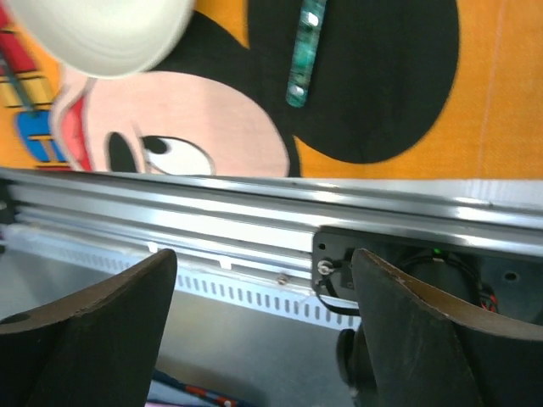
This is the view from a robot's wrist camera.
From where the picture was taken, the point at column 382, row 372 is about 11cm away.
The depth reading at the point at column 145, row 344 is 11cm.
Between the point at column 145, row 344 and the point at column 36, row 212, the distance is 42cm.
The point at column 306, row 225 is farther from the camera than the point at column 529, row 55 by 11cm.
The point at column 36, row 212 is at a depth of 43cm.
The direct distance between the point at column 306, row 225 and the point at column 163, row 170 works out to 15cm.
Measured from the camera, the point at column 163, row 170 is 32cm away.
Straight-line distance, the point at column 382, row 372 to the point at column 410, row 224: 17cm.
